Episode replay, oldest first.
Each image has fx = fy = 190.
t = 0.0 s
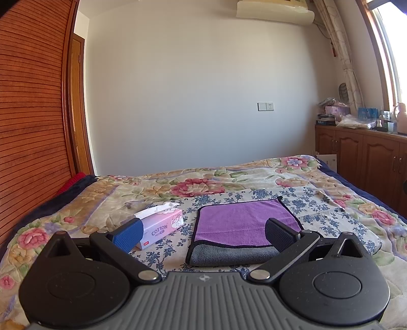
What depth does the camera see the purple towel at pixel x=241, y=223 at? ~501 mm
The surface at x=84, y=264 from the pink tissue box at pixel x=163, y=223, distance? ~420 mm
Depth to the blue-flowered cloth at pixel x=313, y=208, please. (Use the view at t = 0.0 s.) ~531 mm
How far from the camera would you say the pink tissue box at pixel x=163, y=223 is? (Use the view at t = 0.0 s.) ~465 mm
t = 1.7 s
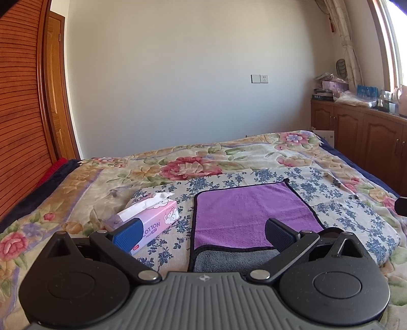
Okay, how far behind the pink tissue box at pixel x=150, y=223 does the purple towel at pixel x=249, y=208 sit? ~84 mm
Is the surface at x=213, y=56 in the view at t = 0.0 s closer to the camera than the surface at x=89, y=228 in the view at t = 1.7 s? no
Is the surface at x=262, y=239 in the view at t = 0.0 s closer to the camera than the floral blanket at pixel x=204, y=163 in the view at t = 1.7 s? yes
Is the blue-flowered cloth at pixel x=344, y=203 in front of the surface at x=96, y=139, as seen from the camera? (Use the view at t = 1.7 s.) yes
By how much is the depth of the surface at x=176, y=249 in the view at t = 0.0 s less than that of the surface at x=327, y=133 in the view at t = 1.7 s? 1015 mm
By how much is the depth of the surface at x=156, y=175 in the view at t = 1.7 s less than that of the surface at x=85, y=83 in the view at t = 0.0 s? 853 mm
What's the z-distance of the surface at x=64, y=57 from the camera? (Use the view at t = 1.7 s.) ~1217 mm
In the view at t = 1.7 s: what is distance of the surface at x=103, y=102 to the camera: ~1533 mm
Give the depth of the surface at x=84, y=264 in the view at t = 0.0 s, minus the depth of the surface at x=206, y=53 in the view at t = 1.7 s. -1388 mm
